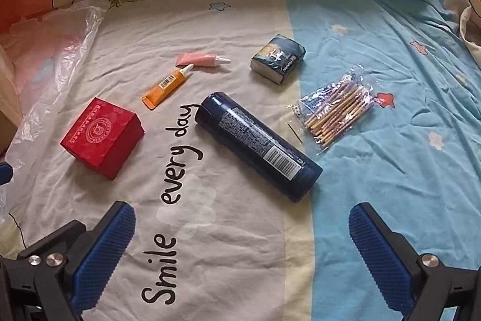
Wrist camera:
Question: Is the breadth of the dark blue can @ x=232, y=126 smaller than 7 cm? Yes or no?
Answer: yes

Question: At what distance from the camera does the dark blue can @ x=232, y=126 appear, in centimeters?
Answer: I'd estimate 24 cm.

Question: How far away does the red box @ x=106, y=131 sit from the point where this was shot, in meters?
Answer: It's 0.23 m away.

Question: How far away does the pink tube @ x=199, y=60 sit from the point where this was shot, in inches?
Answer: Approximately 12 in.

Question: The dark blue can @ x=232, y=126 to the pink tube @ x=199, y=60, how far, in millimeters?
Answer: Around 121 mm.

